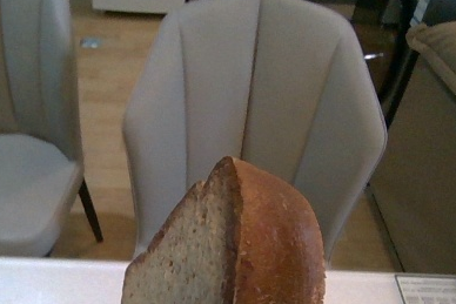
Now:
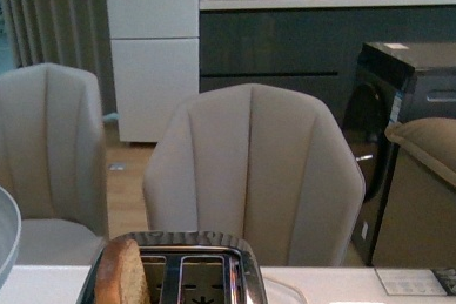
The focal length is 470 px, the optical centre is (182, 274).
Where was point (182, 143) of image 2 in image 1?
[172, 71]
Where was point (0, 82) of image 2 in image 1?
out of view
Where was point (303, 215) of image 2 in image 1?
[310, 163]
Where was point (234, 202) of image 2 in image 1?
[230, 142]
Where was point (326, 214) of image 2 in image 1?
[336, 167]
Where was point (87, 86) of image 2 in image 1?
out of view
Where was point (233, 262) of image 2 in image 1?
out of view
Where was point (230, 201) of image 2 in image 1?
[226, 141]
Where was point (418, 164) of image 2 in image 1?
[440, 82]
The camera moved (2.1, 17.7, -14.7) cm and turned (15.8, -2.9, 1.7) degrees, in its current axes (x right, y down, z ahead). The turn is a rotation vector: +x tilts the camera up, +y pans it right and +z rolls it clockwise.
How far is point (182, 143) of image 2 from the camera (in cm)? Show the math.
Same point in image 1: (172, 71)
Lens distortion: small
With the camera's turn undone = (172, 71) rotated by (-15.8, 2.9, -1.7) degrees = (192, 212)
Parallax in y = 212 - 143 = 69 px
Pixels from centre = 212 - 274 = -62 px
Depth = (focal length · move down - pixels from centre · move ahead) / parallax = (470 · 17.7 - (-62) · (-14.7)) / 69 = (8319 - 911.4) / 69 = 7407.6 / 69 = 107.4 cm
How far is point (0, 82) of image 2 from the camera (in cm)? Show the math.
Same point in image 1: out of view, so can't triangulate
Depth ≈ 137.2 cm
